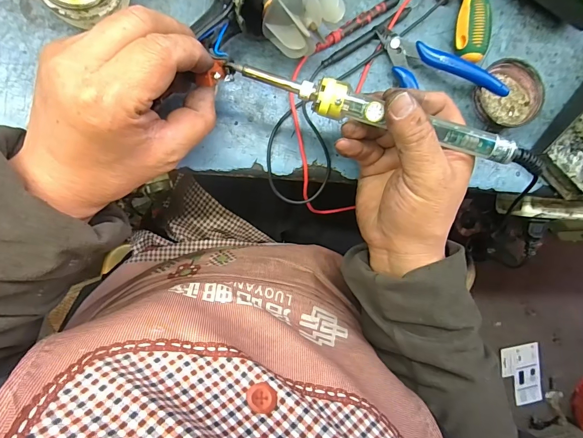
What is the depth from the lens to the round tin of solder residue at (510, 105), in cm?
33.5
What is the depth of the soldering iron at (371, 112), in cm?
24.8
